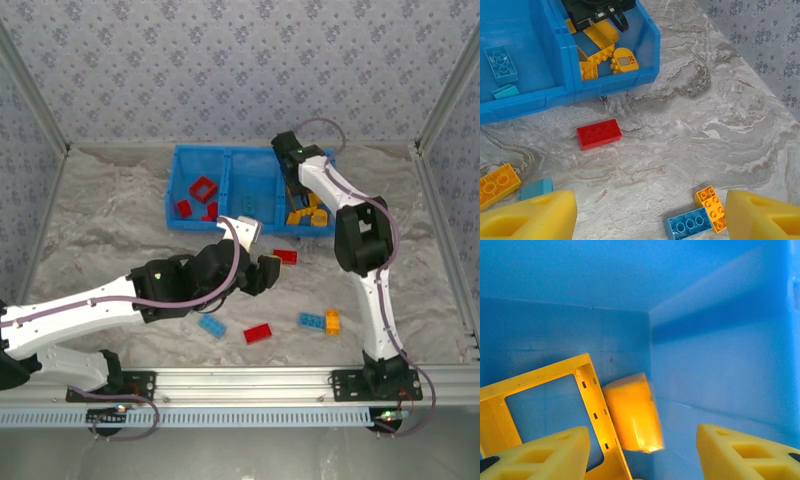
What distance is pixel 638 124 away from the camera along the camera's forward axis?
42.4cm

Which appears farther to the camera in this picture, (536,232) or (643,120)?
(643,120)

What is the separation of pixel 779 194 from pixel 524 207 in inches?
18.60

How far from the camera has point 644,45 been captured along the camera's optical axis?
0.422 meters

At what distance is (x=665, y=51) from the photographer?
0.536 m

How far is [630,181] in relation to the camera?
372mm

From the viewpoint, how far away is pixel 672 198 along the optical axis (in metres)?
0.376

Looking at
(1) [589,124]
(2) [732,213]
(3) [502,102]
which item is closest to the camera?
(2) [732,213]

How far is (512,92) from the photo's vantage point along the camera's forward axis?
1.170ft

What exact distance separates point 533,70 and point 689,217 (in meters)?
0.352

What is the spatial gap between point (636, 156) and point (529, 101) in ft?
0.594

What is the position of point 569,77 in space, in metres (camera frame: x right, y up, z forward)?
(-0.101, 0.061, 0.345)

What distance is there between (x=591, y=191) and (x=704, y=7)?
667 millimetres

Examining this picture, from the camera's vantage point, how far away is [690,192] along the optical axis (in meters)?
0.389

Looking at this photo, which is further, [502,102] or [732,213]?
[502,102]

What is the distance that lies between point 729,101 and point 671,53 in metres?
0.166

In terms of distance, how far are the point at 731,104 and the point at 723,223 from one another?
252mm

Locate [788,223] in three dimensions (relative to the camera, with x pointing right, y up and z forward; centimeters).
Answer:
(4.4, -3.0, 6.9)

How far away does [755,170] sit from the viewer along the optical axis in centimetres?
44.2

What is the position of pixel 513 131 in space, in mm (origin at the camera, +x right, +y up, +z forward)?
(-190, -17, 362)

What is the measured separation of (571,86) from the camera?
1.159ft

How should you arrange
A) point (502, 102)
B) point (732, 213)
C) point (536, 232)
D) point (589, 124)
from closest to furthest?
point (536, 232) → point (732, 213) → point (502, 102) → point (589, 124)

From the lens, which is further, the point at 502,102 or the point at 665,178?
the point at 665,178
